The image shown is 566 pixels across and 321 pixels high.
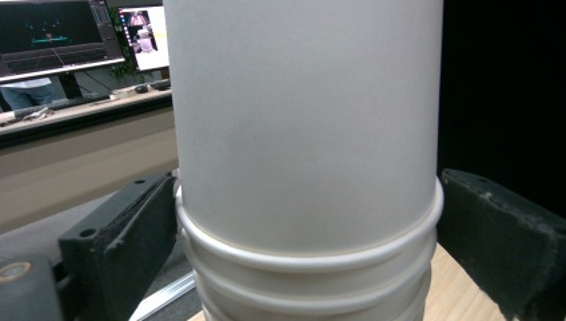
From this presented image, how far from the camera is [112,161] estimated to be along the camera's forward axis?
1.32 metres

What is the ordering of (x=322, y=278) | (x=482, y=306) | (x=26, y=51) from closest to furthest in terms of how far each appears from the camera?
1. (x=322, y=278)
2. (x=482, y=306)
3. (x=26, y=51)

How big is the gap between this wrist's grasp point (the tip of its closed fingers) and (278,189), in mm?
59

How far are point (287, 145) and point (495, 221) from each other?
5.8 centimetres

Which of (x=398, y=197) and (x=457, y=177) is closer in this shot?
(x=398, y=197)

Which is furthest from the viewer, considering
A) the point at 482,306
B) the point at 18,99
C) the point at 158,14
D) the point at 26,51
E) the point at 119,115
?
the point at 18,99

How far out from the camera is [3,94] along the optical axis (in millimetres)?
2680

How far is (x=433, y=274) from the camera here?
38.9 cm

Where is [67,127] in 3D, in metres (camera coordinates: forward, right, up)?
(0.908, -0.681, 0.104)

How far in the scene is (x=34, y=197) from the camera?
1.17 m

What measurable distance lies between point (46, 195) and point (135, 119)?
47.4 centimetres

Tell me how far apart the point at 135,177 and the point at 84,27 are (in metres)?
0.85

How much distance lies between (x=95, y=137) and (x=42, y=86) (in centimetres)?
199.2

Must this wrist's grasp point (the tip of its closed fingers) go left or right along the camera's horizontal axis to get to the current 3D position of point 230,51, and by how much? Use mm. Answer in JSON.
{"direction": "left", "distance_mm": 19}

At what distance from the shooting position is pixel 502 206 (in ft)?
0.23

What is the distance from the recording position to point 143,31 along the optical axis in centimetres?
164.6

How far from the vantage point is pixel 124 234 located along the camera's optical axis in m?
0.07

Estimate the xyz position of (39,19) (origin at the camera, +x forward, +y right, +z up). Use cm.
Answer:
(140.6, -119.0, 68.9)

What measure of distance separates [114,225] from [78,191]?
148.9 cm

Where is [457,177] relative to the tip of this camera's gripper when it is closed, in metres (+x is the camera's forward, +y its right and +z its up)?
(-0.029, 0.041, 0.003)

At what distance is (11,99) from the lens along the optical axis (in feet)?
8.90

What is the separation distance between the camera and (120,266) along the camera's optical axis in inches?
2.58

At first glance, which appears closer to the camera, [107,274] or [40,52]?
[107,274]

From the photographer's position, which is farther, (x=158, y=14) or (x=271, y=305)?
(x=158, y=14)

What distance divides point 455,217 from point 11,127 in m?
1.11

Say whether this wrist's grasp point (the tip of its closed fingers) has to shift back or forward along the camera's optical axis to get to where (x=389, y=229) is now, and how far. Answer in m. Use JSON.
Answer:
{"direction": "back", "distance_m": 0.052}

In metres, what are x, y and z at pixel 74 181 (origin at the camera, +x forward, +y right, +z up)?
(1.248, -0.907, -0.089)
